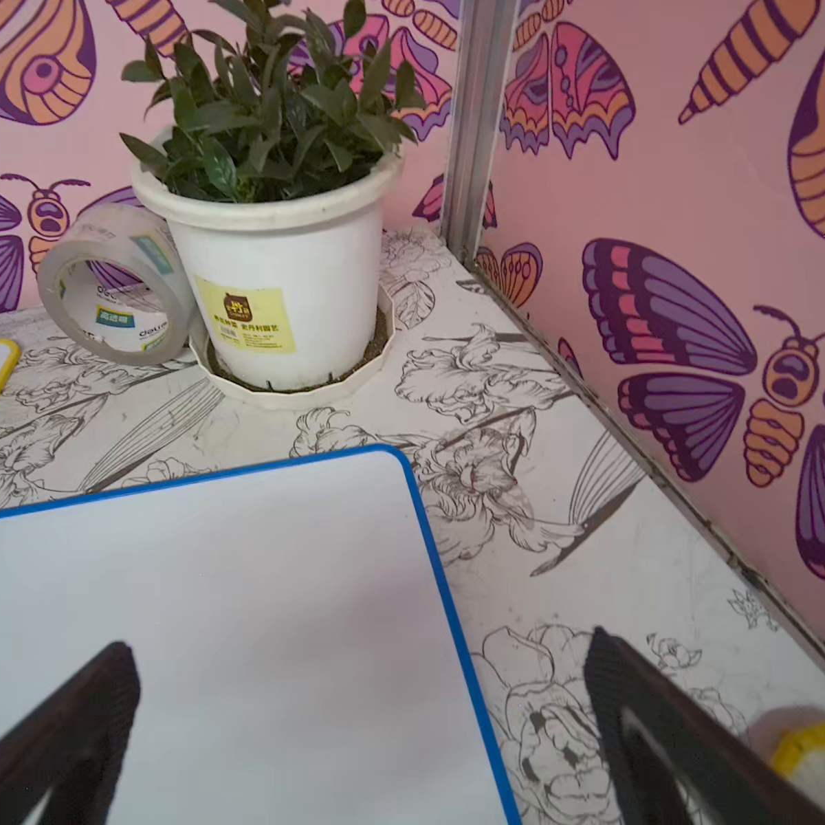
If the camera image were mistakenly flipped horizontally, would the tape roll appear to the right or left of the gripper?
right
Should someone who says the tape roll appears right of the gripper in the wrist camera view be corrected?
yes
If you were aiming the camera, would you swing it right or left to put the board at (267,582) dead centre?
left
